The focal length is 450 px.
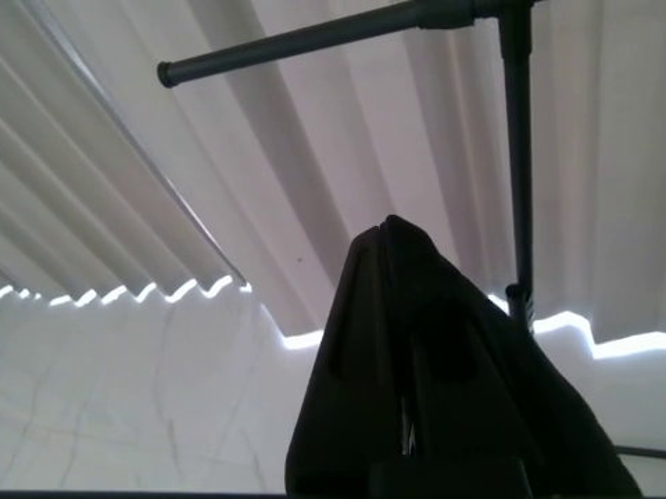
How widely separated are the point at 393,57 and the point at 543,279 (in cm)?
72.7

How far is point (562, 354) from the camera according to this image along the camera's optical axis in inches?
48.10

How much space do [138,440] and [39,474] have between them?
1.173 ft

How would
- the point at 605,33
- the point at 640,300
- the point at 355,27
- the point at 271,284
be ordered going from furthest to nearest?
the point at 271,284, the point at 640,300, the point at 605,33, the point at 355,27

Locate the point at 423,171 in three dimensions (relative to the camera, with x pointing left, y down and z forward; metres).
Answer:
(-0.194, -0.168, 0.963)

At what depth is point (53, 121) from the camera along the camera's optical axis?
3.870 ft

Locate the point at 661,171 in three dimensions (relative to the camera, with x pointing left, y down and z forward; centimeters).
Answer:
(-63.8, -15.3, 85.8)

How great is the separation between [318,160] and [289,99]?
15.3 cm

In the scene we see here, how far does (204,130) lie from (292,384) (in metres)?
0.803

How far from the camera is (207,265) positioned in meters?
1.597

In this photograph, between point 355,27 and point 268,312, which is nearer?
point 355,27

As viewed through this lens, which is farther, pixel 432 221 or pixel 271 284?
pixel 271 284

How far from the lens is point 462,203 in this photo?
3.482ft

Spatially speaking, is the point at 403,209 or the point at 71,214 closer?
the point at 403,209

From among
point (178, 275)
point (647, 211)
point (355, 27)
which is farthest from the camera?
point (178, 275)

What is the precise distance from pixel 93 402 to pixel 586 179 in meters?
1.678

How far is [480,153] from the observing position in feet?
3.206

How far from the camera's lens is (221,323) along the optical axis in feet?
5.375

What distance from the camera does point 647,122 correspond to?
0.798 m

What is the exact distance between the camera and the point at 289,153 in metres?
1.022

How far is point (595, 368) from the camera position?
3.851 feet

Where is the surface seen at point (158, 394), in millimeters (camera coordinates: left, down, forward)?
(588, 490, 1548)

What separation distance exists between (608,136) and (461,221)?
35.7 centimetres
